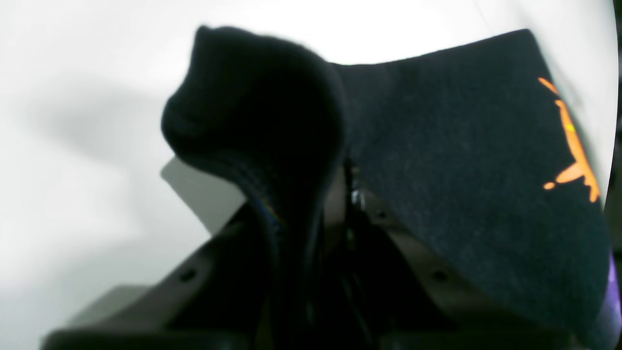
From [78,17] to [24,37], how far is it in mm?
19

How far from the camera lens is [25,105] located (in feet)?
0.29

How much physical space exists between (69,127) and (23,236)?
1.57 inches

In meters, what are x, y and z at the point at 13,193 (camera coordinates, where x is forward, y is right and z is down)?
(0.087, -0.102, 0.005)

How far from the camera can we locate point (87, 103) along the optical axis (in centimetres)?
9.6

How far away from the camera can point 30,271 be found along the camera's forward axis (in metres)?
0.09

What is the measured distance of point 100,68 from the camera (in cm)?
9.8

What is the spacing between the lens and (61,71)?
0.307ft

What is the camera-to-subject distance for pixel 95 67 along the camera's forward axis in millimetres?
97

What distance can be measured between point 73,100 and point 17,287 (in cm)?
6.7

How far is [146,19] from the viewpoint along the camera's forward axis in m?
0.10

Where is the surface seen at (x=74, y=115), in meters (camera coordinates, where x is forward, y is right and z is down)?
(0.094, -0.088, -0.023)

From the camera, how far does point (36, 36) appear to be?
9.1cm

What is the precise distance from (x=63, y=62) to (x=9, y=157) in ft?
0.12

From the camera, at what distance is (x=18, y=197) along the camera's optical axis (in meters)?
0.09

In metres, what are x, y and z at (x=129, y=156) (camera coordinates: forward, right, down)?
(0.100, -0.071, -0.008)
